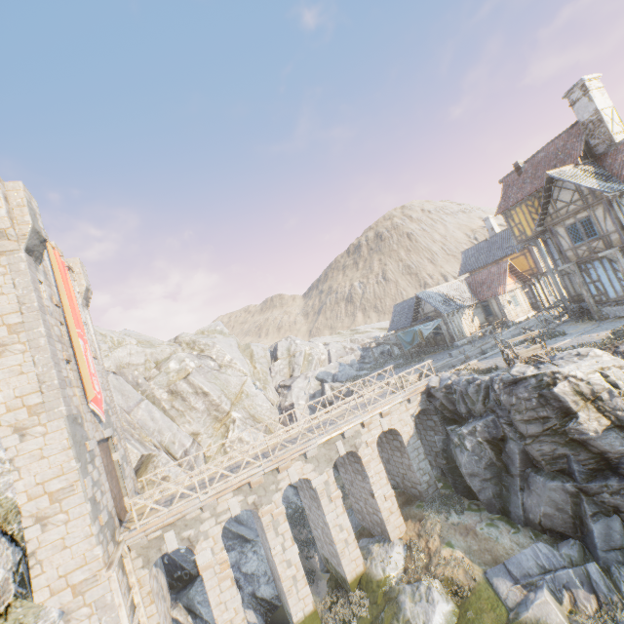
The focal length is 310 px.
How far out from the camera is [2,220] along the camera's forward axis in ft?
37.6

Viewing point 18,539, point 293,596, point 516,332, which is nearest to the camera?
point 18,539

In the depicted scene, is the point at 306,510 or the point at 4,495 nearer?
the point at 4,495

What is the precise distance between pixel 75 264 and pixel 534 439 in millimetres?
26227

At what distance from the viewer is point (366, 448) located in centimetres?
1764

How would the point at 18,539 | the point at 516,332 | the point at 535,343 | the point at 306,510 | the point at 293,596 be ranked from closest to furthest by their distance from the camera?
the point at 18,539, the point at 293,596, the point at 535,343, the point at 306,510, the point at 516,332

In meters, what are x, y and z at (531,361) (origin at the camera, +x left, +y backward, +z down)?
(-11.53, -16.36, 2.58)

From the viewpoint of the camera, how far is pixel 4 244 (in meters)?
11.6

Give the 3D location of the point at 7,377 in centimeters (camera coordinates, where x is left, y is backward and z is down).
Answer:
(1052, -1077, 227)

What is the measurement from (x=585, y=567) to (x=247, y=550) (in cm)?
1700

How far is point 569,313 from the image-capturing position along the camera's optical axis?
23234 mm

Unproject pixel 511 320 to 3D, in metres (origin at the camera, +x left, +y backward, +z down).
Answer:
(-20.02, -31.33, 0.83)

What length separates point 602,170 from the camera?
19.5m

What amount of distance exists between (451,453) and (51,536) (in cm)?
1952

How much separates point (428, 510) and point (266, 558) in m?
9.54

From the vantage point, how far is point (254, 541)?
65.7 feet

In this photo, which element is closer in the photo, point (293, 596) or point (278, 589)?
point (293, 596)

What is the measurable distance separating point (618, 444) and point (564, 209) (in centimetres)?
1517

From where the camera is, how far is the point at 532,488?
14.1 meters

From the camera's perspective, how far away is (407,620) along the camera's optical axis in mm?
12477

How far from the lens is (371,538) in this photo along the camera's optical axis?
18.1 meters

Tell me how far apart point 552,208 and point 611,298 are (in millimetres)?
6852

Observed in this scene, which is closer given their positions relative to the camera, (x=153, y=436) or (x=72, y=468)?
(x=72, y=468)
